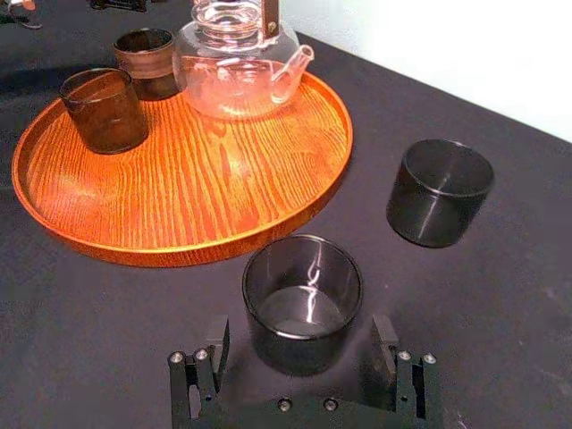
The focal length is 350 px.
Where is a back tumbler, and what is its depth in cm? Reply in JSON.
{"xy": [149, 63], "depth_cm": 38.8}
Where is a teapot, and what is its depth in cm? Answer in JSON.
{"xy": [234, 67], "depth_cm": 34.4}
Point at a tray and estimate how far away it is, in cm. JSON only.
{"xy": [180, 253], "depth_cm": 25.2}
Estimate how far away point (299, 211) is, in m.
0.28
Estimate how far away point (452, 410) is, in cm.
19.9
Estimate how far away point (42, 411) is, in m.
0.20
